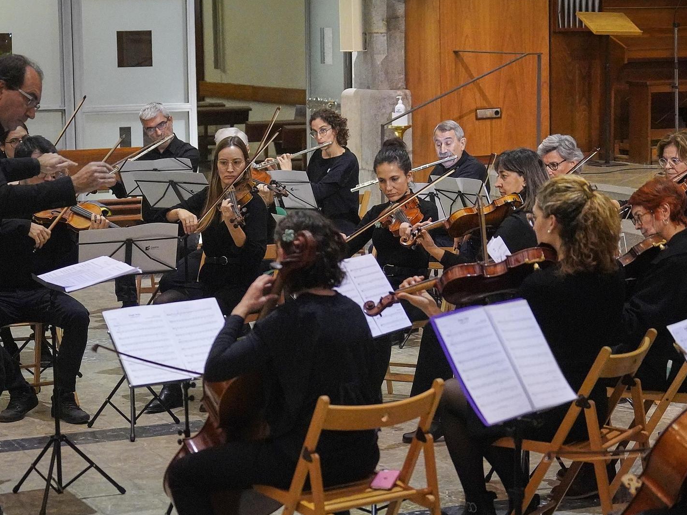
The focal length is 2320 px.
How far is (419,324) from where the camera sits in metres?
11.2

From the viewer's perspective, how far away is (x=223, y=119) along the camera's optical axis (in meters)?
25.6

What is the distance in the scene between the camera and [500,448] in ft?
26.1

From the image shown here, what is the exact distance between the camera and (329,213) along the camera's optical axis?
46.5 ft

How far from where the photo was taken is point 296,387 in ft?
21.3

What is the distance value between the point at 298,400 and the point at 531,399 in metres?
0.74

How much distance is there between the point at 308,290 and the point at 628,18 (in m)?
15.8

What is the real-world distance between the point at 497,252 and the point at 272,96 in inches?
640

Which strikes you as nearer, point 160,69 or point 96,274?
point 96,274

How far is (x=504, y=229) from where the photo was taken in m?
10.1

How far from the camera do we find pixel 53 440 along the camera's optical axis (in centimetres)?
872

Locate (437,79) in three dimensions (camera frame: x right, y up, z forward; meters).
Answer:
(0.84, 1.58, 20.66)

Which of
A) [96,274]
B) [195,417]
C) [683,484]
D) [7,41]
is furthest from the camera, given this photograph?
[7,41]

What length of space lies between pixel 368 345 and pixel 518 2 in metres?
14.5

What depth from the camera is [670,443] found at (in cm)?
563

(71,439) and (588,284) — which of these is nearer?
(588,284)

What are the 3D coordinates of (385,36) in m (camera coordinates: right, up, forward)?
(0.39, 2.03, 21.33)

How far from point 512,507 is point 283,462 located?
3.52 feet

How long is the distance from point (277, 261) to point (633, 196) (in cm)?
283

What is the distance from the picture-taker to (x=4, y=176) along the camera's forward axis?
8.00m

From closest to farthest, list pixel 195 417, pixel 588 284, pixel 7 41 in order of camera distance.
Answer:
1. pixel 588 284
2. pixel 195 417
3. pixel 7 41

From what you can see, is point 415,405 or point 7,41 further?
point 7,41

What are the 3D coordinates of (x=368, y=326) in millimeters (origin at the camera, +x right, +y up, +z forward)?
(79, -213, 7162)
